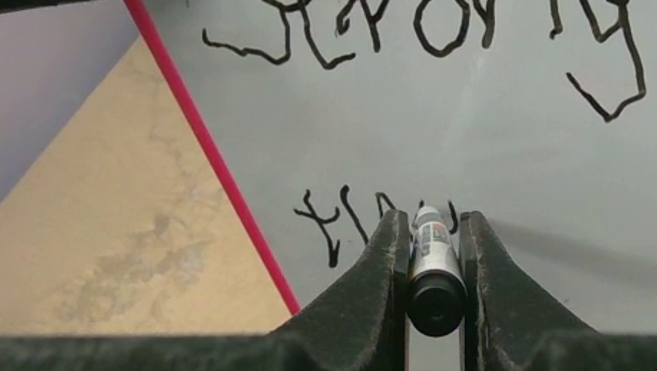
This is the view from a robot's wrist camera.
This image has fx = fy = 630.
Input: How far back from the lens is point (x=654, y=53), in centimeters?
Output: 16.9 cm
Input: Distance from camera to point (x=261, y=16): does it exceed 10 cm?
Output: yes
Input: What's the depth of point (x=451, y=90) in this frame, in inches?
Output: 7.9 in
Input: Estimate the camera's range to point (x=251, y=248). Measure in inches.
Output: 18.0 in
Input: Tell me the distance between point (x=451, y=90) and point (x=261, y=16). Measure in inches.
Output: 2.6 in
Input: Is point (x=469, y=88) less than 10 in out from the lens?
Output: yes
